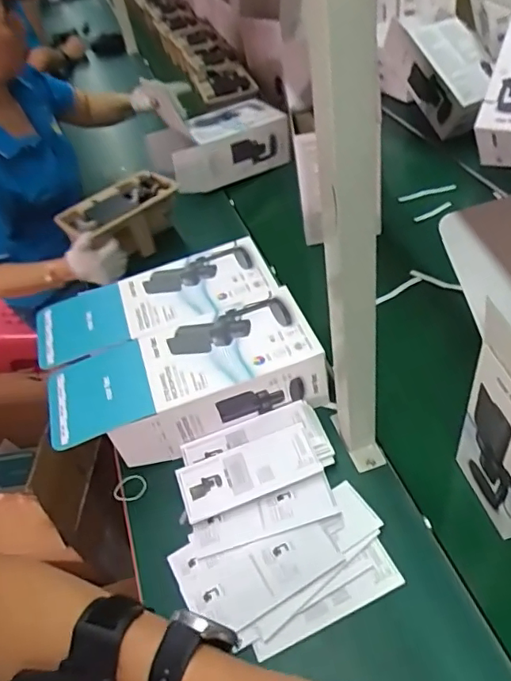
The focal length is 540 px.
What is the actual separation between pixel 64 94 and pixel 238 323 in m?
0.887

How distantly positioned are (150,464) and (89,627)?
415mm

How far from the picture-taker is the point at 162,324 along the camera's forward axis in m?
0.815

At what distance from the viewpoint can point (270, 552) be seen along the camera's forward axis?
0.647 meters

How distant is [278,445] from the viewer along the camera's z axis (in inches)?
28.80

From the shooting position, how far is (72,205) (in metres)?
1.124

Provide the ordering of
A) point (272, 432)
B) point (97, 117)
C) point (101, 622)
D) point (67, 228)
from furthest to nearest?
point (97, 117)
point (67, 228)
point (272, 432)
point (101, 622)

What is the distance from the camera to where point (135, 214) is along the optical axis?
108.0 centimetres

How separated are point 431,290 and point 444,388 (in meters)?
0.186

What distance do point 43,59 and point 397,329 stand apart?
1.831 metres

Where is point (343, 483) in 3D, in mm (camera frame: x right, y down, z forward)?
(115, 187, 706)

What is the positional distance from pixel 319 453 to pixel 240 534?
5.75 inches

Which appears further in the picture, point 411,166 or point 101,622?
point 411,166

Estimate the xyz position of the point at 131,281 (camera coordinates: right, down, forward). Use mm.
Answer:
(-204, -98, 901)

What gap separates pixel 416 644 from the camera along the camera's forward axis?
1.886 ft

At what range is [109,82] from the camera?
233.1 centimetres

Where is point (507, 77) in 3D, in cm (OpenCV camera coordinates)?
(49.1, -51.3, 104.4)

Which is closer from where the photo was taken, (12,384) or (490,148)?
(490,148)

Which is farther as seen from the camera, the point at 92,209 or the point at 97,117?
the point at 97,117

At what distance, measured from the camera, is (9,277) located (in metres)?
1.091

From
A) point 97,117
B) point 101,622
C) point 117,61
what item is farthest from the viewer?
point 117,61

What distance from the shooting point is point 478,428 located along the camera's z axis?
2.016 feet

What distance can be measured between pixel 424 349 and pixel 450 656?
52.8cm
